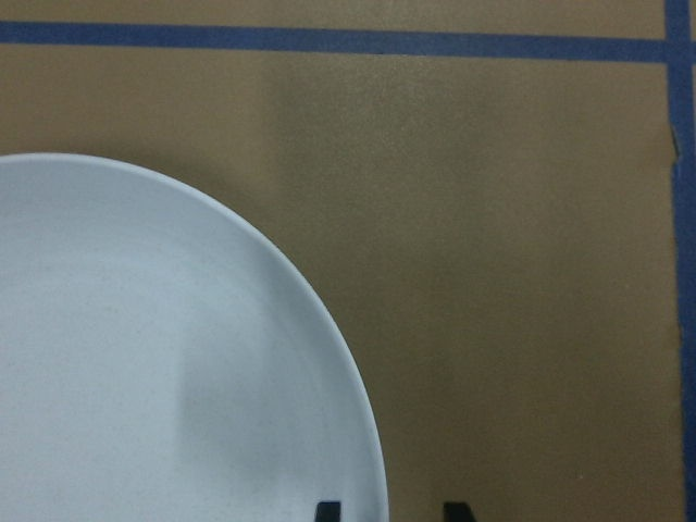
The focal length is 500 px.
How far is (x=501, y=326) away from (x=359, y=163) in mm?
81

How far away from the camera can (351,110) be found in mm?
196

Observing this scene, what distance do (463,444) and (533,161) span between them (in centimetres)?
10.8

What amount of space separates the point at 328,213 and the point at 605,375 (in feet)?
0.382

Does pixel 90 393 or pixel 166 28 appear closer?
pixel 90 393

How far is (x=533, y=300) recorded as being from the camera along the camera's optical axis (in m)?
0.185

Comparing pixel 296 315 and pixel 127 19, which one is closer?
pixel 296 315

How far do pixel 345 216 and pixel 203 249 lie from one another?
53 millimetres

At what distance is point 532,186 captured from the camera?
0.626ft

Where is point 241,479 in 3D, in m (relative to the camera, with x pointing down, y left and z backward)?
(0.076, 0.037, -0.172)

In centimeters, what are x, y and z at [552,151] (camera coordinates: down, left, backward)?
(-4.1, -7.9, -19.3)

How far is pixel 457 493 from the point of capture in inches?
6.90

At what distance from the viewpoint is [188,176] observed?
0.193 metres

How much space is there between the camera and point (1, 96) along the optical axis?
0.197 m

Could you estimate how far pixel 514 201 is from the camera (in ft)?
0.624

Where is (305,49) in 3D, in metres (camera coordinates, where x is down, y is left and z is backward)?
(-0.083, 0.017, -0.199)

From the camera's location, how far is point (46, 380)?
0.581 feet

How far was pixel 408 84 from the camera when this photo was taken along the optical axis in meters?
0.197

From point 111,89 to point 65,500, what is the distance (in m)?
0.152

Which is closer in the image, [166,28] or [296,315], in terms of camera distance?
[296,315]

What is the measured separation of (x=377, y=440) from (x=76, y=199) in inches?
5.12
